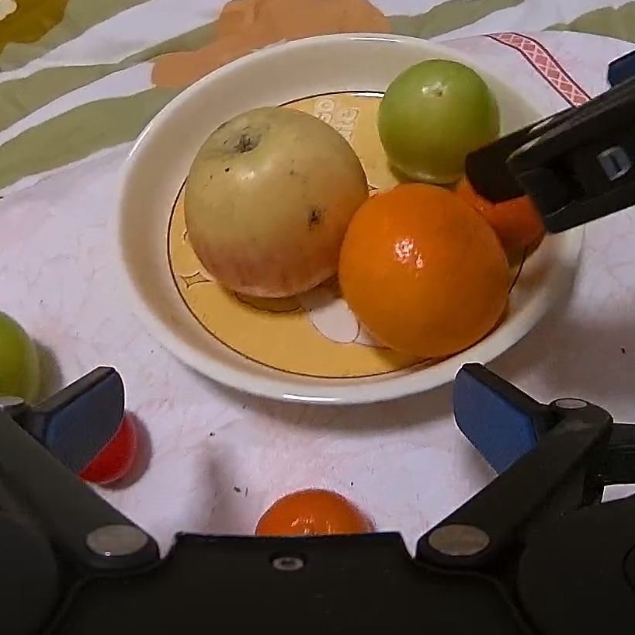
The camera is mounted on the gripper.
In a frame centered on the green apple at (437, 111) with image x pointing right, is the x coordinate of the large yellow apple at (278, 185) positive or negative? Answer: negative
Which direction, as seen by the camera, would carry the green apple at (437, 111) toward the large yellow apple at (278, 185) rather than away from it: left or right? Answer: left
